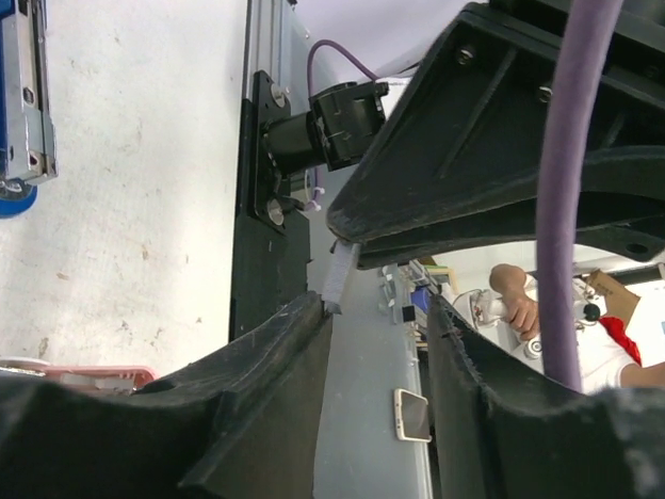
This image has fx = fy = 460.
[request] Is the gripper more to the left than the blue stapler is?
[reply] no
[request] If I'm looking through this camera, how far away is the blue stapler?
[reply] Somewhere near 24 centimetres.
